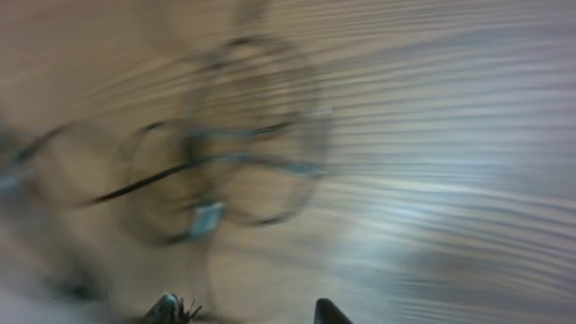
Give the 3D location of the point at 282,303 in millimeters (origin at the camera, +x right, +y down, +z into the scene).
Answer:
(-5, 129, 336)

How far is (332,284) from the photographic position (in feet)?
1.05

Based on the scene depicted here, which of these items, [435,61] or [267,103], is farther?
[267,103]

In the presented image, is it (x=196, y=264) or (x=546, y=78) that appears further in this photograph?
(x=196, y=264)

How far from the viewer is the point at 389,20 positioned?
330mm

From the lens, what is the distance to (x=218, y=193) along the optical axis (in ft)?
1.23

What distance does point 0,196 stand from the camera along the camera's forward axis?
0.52 m

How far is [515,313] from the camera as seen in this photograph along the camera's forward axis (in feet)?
0.89

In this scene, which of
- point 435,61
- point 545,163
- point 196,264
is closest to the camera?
point 545,163

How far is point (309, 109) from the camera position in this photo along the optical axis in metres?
0.35

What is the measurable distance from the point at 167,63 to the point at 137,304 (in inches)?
10.83

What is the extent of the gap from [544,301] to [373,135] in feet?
0.55

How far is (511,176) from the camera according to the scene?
28.2cm

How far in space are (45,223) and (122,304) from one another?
0.562 ft

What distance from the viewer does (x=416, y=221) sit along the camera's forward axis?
11.91 inches

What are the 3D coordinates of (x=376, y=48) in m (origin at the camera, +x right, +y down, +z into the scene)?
(0.074, -0.097, 0.331)

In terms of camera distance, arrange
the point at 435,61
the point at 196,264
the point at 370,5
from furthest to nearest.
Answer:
the point at 196,264
the point at 370,5
the point at 435,61

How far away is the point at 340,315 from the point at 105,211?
42.2 cm

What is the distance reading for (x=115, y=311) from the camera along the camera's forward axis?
0.41 meters

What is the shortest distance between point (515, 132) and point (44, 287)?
550 millimetres

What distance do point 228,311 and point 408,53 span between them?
28.4 cm

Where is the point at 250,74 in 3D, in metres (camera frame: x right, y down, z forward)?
(-0.038, -0.087, 0.377)
